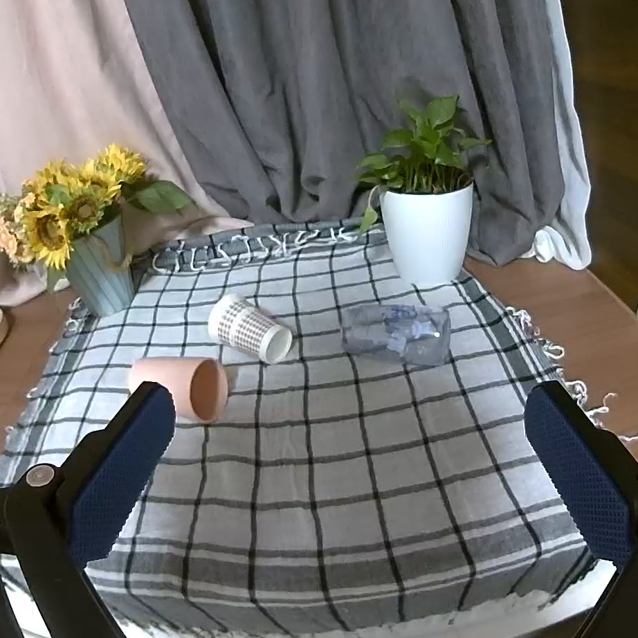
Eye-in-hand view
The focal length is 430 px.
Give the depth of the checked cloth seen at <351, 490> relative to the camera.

13.9in.

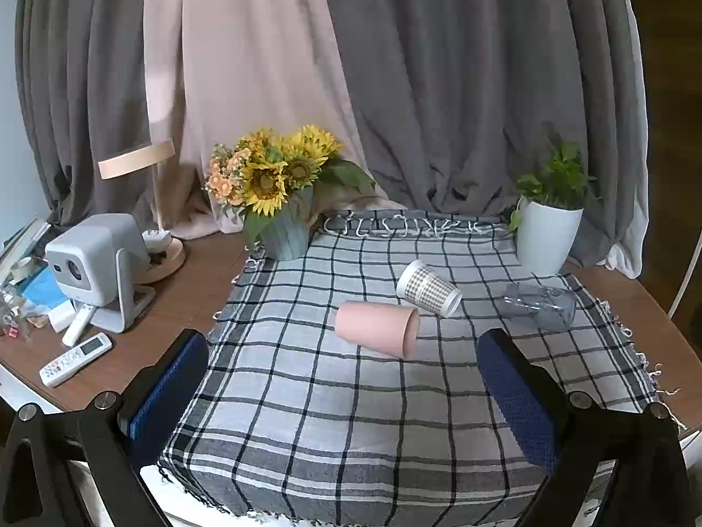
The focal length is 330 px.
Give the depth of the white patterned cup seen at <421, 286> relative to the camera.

19.9in.

